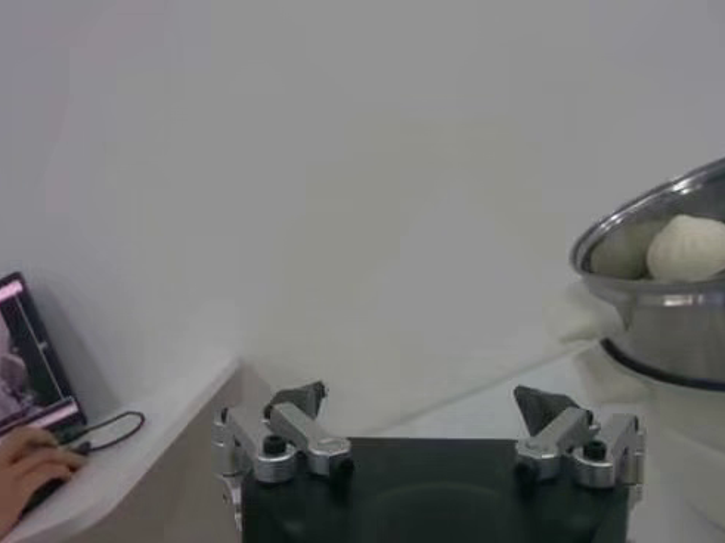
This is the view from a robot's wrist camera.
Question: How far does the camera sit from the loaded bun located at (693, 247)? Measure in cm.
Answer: Roughly 39.9 cm

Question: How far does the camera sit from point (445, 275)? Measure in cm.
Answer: Roughly 70.2 cm

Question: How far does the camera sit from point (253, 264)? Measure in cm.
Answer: Roughly 74.2 cm

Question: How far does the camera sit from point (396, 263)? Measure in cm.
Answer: Roughly 70.9 cm

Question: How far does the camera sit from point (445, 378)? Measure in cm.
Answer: Roughly 72.9 cm

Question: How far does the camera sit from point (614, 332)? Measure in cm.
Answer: Roughly 32.9 cm

